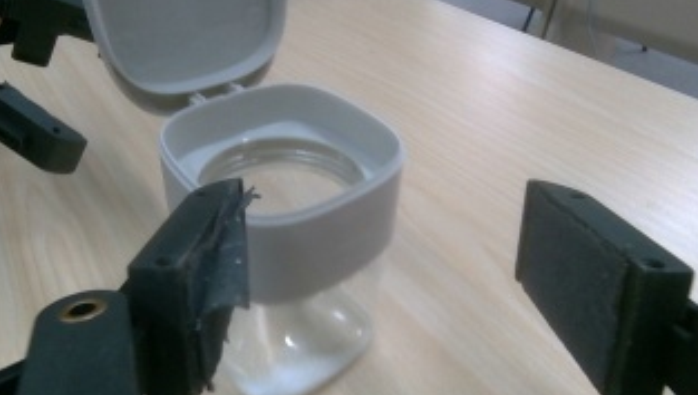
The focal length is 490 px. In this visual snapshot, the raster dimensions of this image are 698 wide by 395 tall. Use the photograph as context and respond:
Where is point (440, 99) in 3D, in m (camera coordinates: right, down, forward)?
(0.079, -0.086, 0.422)

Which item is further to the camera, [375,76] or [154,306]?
[375,76]

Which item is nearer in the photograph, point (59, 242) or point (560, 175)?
point (59, 242)

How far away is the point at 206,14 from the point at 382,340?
16.3 centimetres

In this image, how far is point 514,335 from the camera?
9.30 inches

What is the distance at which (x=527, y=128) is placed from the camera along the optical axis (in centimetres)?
39.3

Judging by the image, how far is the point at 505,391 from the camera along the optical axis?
214 millimetres

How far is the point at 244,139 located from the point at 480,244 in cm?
16.1

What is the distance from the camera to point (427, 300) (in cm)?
25.0

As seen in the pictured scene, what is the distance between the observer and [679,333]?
0.227 ft

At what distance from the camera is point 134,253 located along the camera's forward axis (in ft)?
0.855

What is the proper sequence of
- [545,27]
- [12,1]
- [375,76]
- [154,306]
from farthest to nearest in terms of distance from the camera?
[545,27] > [375,76] > [12,1] > [154,306]

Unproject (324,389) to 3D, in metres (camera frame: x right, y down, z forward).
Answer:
(-0.011, 0.081, 0.208)

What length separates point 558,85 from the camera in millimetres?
460

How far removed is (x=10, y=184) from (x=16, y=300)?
101 mm

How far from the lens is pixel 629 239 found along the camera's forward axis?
76mm

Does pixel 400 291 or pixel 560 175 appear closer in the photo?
pixel 400 291

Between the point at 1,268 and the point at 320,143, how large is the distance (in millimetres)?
189

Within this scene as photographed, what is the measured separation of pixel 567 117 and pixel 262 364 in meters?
0.333

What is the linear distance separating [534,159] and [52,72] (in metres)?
0.408

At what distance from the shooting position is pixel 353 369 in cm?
21.7

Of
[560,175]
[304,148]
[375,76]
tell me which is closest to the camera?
[304,148]

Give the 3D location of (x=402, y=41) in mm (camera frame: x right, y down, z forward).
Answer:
(58, -169, 518)
